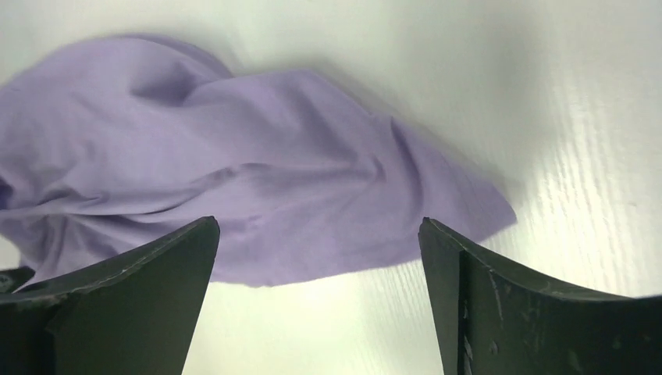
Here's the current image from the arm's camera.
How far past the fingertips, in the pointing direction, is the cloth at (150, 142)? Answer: About 140 millimetres
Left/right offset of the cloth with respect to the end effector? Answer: 154 millimetres left
